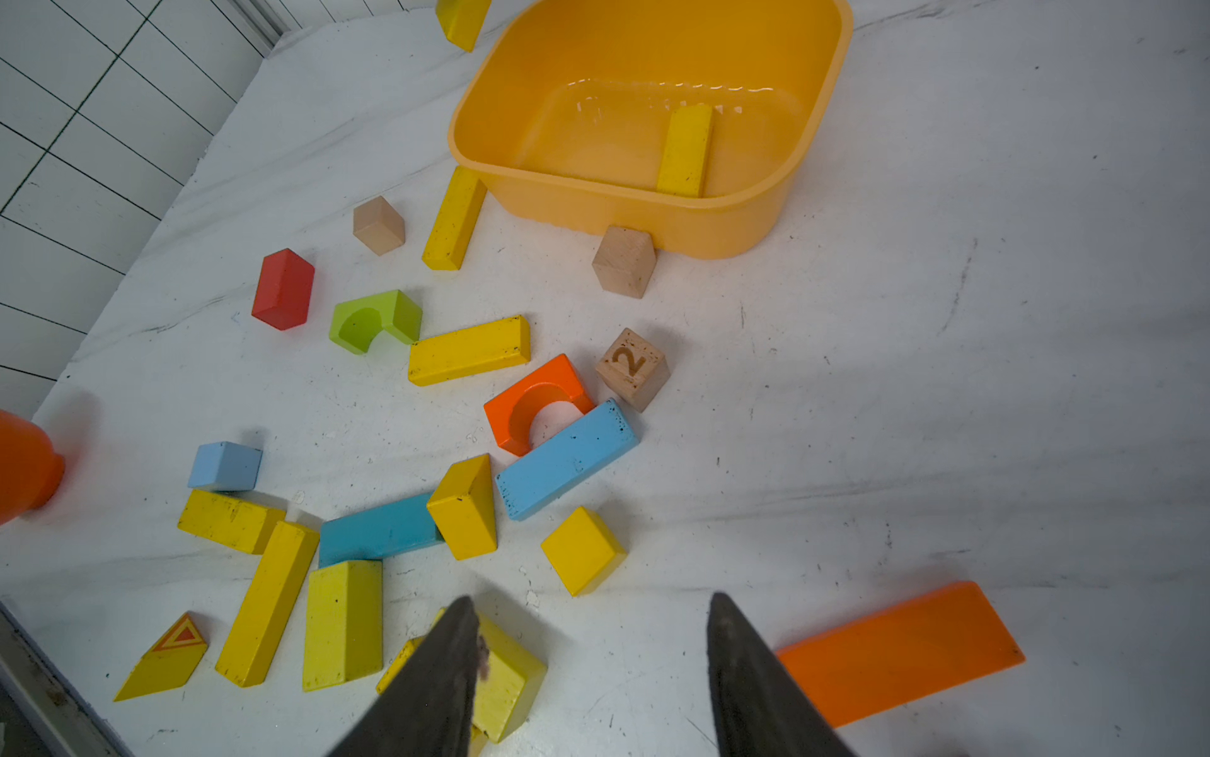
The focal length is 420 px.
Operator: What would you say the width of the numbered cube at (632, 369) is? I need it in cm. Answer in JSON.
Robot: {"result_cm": 3.7}
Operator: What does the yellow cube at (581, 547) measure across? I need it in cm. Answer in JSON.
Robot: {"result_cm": 3.3}
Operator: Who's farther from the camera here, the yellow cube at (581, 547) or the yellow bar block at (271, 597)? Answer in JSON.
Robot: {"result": "yellow bar block"}
